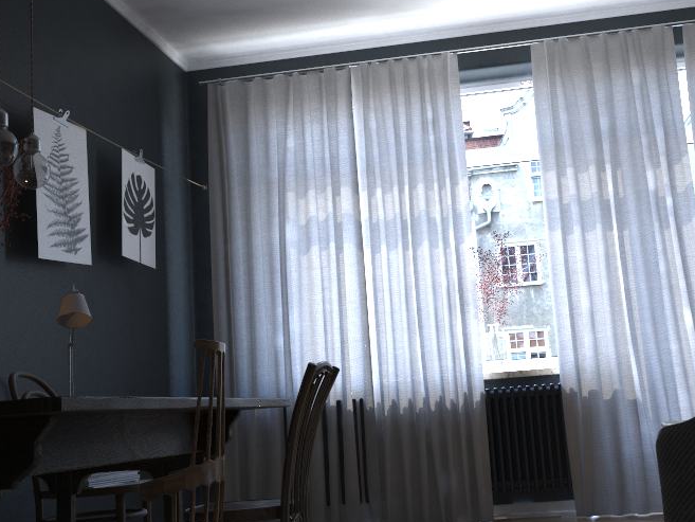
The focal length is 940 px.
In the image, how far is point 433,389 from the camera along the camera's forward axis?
212 inches

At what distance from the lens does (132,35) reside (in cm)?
548

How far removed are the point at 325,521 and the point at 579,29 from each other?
131 inches

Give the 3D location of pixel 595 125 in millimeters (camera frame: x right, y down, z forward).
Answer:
(1443, -790, 5379)

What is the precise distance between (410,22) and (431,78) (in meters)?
0.40

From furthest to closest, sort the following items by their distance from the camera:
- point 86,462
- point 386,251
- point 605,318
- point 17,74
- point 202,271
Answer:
point 202,271 > point 386,251 > point 605,318 > point 17,74 > point 86,462

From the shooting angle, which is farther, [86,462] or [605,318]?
[605,318]

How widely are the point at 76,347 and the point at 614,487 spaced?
2.90m

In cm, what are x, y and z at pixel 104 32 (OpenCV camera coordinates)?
(-130, -122, 512)

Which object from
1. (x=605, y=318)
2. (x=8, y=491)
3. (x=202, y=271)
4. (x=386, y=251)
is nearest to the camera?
(x=8, y=491)

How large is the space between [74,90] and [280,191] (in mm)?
1461

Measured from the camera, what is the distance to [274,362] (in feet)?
18.5

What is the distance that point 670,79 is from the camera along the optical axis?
536cm

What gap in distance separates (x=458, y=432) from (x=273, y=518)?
106 inches

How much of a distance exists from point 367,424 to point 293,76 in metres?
2.18

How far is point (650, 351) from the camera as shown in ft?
16.9

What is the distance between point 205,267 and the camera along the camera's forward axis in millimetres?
6008

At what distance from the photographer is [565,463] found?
5.35 meters

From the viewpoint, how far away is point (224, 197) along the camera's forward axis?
5.85 m

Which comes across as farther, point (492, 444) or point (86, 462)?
point (492, 444)

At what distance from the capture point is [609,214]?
5.28 m

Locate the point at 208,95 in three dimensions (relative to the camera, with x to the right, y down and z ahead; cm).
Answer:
(-87, -104, 596)
